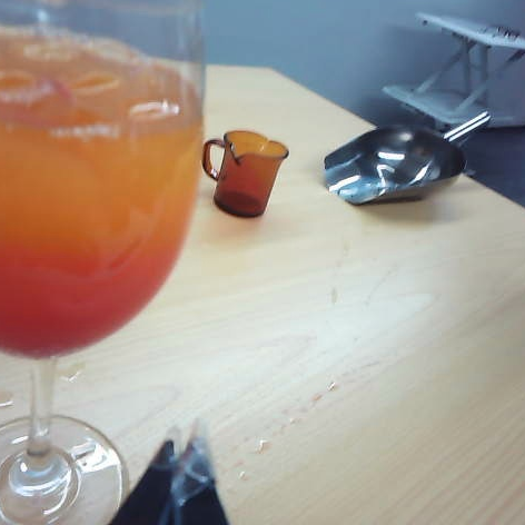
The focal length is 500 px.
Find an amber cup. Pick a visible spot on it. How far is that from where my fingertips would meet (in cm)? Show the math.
Where the fingertips would meet: pixel (179, 461), depth ≈ 9.5 cm
Amber cup: pixel (244, 172), depth ≈ 42.7 cm
Ahead = object depth - fingertip depth = 42.7 - 9.5 = 33.2 cm
Right of the fingertips ≈ 2.2 cm
Down from the fingertips ≈ -11.1 cm
Straight-line distance = √(ahead² + right² + down²) = √(33.2² + 2.2² + (-11.1)²) = 35.1 cm
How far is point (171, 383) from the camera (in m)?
0.278
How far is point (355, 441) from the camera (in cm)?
27.5
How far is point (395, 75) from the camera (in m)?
3.001
